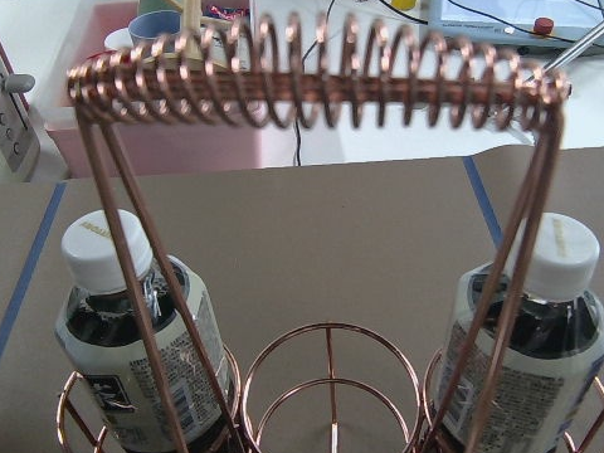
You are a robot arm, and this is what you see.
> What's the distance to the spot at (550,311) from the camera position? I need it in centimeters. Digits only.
21.5
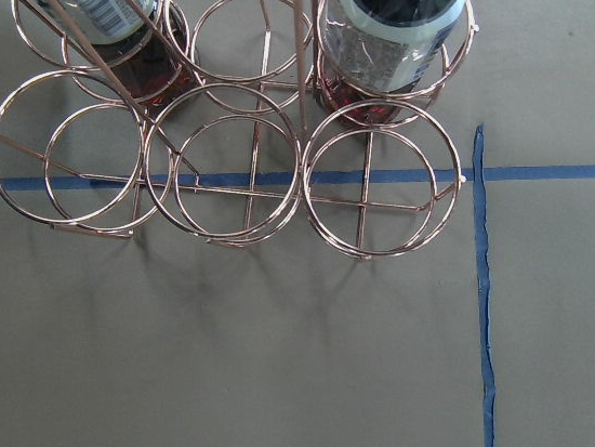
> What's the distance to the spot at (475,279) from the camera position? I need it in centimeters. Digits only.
37.5
